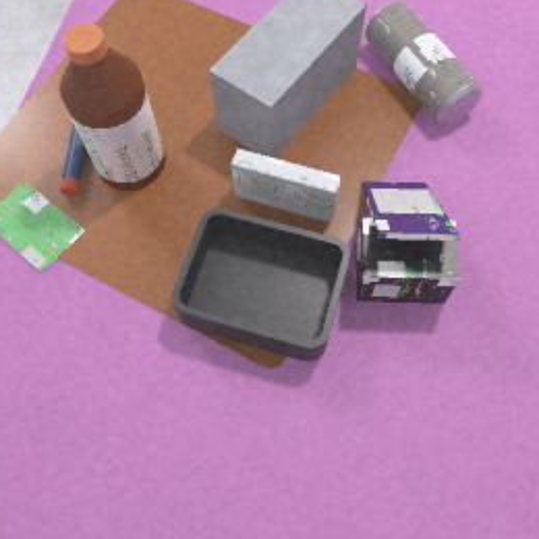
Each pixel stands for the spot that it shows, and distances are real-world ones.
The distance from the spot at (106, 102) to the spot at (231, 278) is 7 inches.
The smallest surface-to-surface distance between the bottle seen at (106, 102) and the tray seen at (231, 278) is 3 inches.
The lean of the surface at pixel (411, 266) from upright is 88°.
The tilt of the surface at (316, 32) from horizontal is 0°.
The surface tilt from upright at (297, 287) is 90°.
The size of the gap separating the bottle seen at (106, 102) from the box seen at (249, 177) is 3 inches.
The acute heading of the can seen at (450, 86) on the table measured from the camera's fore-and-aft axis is 28°.
